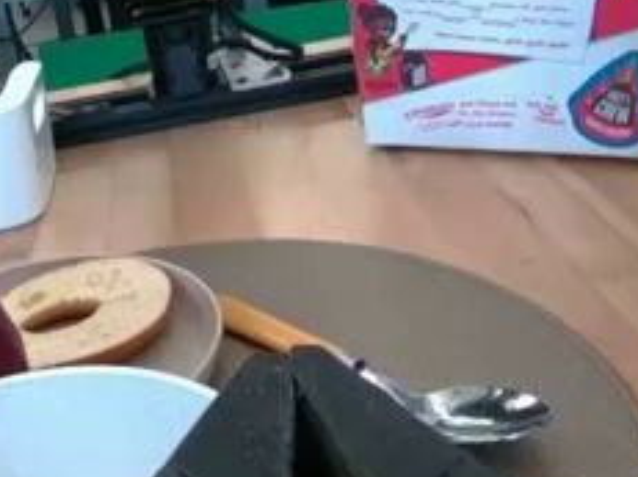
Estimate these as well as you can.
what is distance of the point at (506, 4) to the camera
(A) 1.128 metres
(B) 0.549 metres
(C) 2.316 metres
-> (B) 0.549 metres
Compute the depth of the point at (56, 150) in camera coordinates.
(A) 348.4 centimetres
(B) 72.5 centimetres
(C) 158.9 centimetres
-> (B) 72.5 centimetres
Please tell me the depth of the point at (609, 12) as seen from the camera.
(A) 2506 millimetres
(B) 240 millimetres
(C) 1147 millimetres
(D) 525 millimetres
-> (D) 525 millimetres
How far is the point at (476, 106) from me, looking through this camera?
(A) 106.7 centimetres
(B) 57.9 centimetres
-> (B) 57.9 centimetres
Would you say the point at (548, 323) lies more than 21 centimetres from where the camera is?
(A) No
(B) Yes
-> (B) Yes
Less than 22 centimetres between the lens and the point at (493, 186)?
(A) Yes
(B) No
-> (B) No
